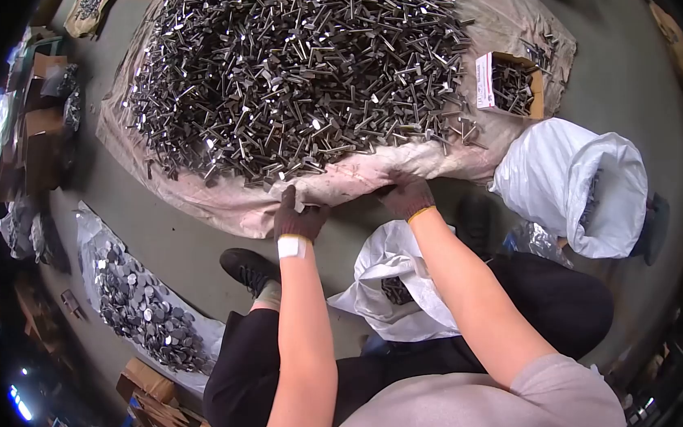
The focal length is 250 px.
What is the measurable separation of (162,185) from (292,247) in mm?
489

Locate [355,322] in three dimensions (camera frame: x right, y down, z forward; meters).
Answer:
(0.036, 0.309, 0.659)

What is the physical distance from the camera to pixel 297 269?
1.258 feet

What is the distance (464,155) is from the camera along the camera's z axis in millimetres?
489

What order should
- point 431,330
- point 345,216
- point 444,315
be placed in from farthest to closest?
point 345,216
point 431,330
point 444,315

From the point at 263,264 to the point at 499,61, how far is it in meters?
0.734

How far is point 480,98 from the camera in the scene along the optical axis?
450 mm

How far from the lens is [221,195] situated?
0.562 meters

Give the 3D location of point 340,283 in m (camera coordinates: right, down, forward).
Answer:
(-0.004, 0.176, 0.614)

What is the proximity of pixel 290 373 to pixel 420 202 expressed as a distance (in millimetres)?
352

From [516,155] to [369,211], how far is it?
0.370 metres

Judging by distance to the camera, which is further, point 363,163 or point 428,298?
point 363,163

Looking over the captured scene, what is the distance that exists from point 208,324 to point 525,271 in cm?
92.8

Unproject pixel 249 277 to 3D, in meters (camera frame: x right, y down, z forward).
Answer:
(-0.223, 0.151, 0.560)

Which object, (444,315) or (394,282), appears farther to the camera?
(394,282)

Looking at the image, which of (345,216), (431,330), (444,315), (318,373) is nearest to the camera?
(318,373)

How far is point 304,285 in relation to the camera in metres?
0.372

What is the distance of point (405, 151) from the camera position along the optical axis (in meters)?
0.487

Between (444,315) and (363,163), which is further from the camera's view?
(363,163)

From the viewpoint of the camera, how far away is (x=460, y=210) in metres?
0.538

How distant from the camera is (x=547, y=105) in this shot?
44.9cm

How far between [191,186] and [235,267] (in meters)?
0.244

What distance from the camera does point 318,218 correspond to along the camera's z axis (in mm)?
489
